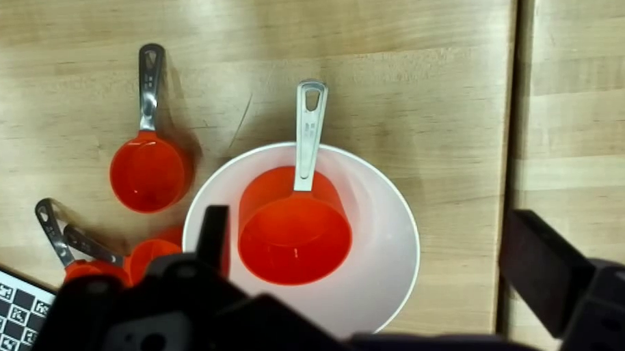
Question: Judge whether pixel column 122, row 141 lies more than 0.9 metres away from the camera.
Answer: No.

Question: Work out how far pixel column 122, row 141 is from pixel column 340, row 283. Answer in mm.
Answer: Around 225 millimetres.

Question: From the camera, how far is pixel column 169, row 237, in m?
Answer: About 0.432 metres.

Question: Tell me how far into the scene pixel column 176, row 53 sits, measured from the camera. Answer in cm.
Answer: About 39.9 centimetres.

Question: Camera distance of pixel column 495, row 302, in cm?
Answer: Roughly 46.8 centimetres from the viewpoint.

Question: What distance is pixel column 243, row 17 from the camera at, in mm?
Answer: It's about 390 millimetres away.

